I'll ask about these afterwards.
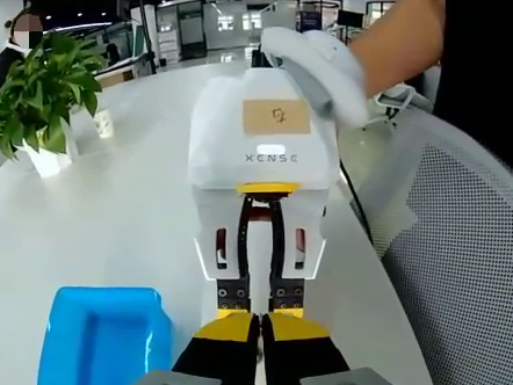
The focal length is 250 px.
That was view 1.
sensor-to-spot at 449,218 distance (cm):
20.2
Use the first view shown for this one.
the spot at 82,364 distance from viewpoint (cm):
15.2
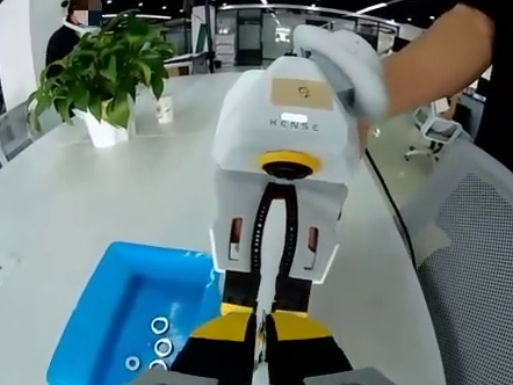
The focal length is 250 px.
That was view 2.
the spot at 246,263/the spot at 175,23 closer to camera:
spot at 246,263
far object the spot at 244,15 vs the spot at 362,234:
spot at 244,15
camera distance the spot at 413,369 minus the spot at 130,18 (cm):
-26.3
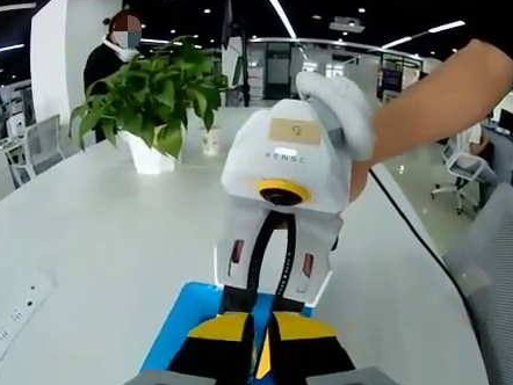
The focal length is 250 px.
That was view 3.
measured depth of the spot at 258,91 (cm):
581.4
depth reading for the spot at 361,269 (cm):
30.0
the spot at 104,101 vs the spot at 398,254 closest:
spot at 398,254
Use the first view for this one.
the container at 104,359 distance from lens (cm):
16.5
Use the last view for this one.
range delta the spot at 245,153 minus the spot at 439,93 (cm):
-5.4
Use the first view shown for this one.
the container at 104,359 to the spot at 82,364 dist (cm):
3.1
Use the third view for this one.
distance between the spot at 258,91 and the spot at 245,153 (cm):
622.4
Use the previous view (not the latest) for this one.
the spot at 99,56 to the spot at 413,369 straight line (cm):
71.9
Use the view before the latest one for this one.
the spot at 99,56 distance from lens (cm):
39.2
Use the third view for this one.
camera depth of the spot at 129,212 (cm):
43.5
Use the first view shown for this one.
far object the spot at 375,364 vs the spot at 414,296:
spot at 414,296
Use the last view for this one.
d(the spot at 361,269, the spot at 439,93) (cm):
24.0
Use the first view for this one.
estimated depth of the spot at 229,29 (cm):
480.1
